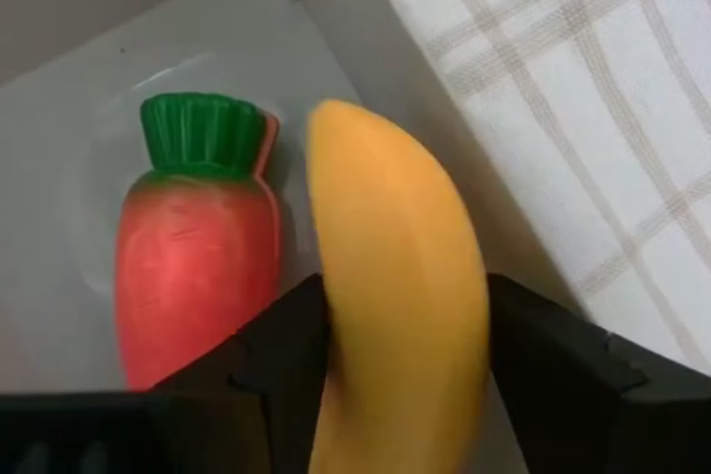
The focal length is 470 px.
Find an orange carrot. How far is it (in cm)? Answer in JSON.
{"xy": [197, 263], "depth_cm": 10.0}
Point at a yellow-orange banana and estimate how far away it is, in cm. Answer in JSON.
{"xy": [393, 242], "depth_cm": 7.6}
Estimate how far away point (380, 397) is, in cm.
7.8
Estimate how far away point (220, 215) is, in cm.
10.2
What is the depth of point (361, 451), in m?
0.081
